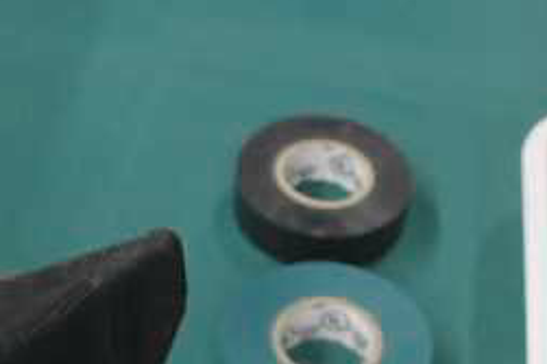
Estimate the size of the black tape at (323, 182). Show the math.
Real span ≈ 6.2 cm
Opposite edges: (238, 186), (410, 192)
Span in the image = √((410 − 238)² + (192 − 186)²) = 172 px
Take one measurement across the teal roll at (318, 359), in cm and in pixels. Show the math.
Real span ≈ 6.6 cm
Opposite edges: (225, 359), (430, 359)
Span in the image = 430 − 225 = 205 px
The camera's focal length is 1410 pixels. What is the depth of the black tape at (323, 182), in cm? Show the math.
Depth = focal length × real span / span in the image = 1410 × 6.2 / 172 = 50.8 cm
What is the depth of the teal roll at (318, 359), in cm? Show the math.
Depth = focal length × real span / span in the image = 1410 × 6.6 / 205 = 45.4 cm
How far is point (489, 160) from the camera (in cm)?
56.3
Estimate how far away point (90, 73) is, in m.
0.562
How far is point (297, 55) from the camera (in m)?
0.591
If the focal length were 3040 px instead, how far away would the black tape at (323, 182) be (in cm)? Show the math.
Depth = focal length × real span / span in the image = 3040 × 6.2 / 172 = 109.6 cm
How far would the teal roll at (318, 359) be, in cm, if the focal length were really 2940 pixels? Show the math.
Depth = focal length × real span / span in the image = 2940 × 6.6 / 205 = 94.7 cm
